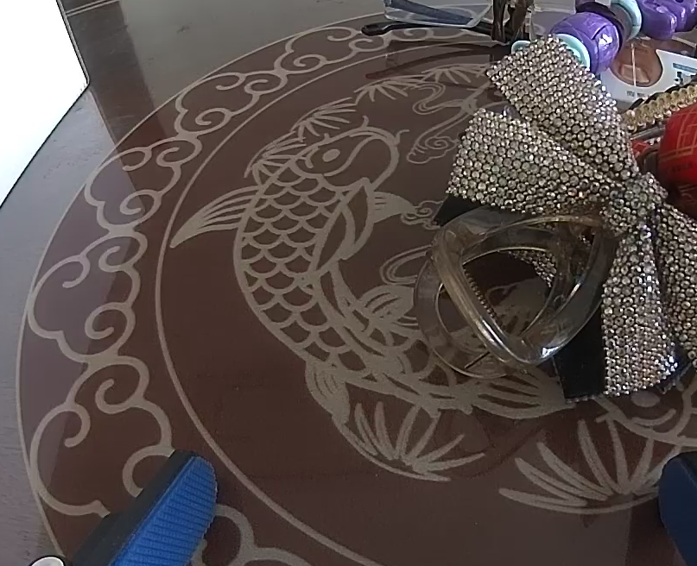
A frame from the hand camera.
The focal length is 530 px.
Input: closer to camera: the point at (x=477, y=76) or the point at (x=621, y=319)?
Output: point at (x=621, y=319)
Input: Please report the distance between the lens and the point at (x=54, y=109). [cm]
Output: 23.3
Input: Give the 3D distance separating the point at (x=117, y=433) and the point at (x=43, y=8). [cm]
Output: 21.5
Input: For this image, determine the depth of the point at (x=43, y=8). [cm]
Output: 20.8
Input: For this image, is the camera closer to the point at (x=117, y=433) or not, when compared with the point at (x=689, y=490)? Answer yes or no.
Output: No
